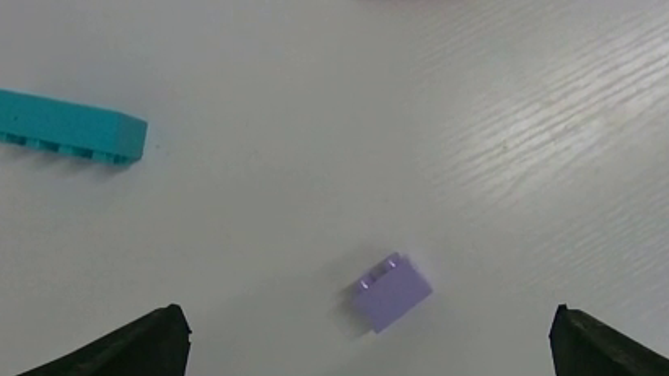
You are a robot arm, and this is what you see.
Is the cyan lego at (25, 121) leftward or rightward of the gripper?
left
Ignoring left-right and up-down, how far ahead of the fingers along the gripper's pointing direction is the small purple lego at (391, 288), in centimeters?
8.6 centimeters
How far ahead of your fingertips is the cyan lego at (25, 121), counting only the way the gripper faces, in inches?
5.8 inches
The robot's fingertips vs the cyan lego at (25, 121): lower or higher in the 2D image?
lower
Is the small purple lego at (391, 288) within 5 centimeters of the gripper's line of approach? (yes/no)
no
